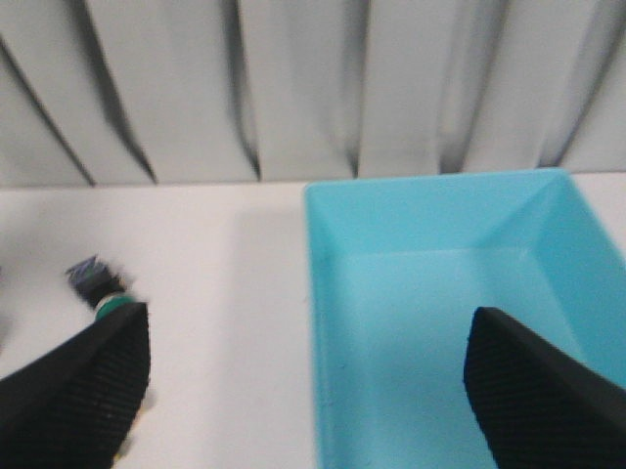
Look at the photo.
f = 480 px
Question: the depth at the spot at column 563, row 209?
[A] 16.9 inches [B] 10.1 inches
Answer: A

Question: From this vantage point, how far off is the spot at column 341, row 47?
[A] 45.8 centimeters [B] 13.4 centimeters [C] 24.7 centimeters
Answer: A

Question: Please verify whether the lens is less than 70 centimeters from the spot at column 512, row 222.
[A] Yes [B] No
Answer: A

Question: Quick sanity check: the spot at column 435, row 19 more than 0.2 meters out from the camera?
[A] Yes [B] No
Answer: A

